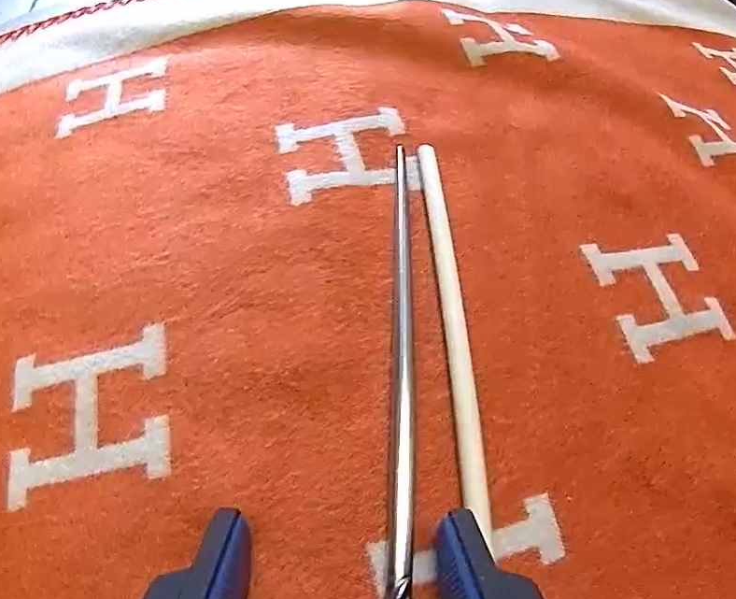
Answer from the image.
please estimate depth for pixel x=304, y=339 The camera is 14.9 cm from pixel x=304, y=339.
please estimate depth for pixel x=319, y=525 The camera is 12.1 cm from pixel x=319, y=525.
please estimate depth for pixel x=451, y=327 The camera is 15.2 cm from pixel x=451, y=327.
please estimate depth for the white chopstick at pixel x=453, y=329 The camera is 15.2 cm from the white chopstick at pixel x=453, y=329.
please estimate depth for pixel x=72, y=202 The camera is 17.8 cm from pixel x=72, y=202.
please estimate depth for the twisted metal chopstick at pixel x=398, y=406 The camera is 13.8 cm from the twisted metal chopstick at pixel x=398, y=406.
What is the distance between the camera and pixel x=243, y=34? It's about 24.1 cm away.
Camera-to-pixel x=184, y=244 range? 16.7 cm from the camera.
